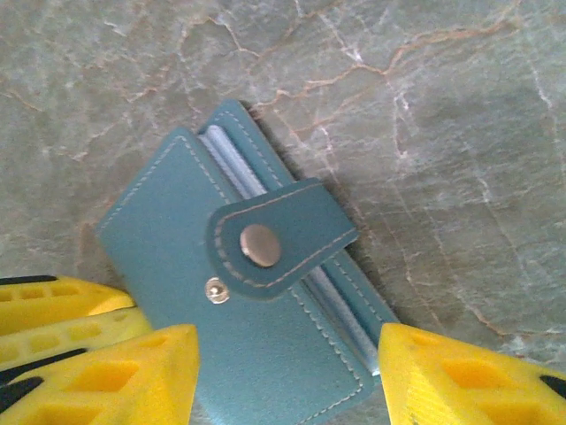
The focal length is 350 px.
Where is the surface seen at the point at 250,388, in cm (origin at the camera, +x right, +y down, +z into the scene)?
(-1.2, 6.0, 11.6)

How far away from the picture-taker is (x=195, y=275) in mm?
119

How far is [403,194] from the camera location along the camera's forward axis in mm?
99

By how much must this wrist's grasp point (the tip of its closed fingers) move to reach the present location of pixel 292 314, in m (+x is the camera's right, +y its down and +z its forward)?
(0.001, -0.003, 0.013)

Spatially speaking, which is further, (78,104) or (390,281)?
(78,104)

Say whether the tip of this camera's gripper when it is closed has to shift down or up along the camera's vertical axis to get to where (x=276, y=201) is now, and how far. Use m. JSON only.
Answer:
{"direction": "up", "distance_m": 0.037}

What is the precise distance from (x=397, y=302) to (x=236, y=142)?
7.2 centimetres

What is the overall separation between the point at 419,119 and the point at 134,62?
0.360 feet

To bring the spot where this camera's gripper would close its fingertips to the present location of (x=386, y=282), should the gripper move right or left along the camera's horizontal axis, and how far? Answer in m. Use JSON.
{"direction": "right", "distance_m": 0.030}

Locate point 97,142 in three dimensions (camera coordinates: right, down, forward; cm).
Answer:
(-8.4, -3.0, 15.3)

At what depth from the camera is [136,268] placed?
5.20 inches

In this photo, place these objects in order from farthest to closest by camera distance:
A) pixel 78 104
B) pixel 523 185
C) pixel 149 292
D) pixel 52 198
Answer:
pixel 52 198, pixel 78 104, pixel 149 292, pixel 523 185

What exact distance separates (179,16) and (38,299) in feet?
0.409

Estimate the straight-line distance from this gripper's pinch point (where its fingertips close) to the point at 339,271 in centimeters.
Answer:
2.6

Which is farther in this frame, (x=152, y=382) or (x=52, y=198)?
(x=52, y=198)

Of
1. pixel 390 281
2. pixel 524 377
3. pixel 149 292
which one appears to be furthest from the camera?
pixel 149 292

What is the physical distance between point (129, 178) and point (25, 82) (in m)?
0.081

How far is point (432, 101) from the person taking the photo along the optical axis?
0.092 metres

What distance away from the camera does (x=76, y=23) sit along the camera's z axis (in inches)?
5.72

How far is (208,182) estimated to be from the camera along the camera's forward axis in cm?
11.3

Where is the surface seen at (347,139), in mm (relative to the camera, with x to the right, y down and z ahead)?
(18, -21, 104)

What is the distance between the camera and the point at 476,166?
0.090m

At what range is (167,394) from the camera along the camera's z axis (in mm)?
73

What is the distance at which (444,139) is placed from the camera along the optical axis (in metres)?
0.092

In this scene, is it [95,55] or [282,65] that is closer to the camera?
[282,65]

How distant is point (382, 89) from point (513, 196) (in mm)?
44
